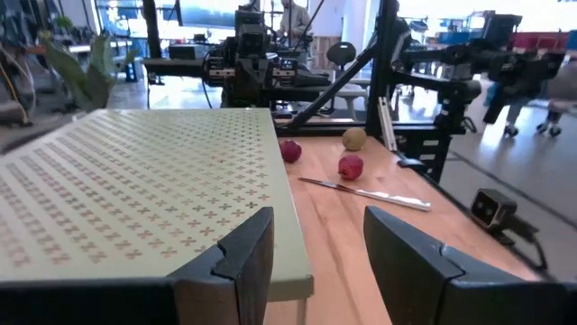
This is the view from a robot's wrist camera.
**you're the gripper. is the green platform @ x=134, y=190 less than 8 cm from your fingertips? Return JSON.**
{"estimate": false}

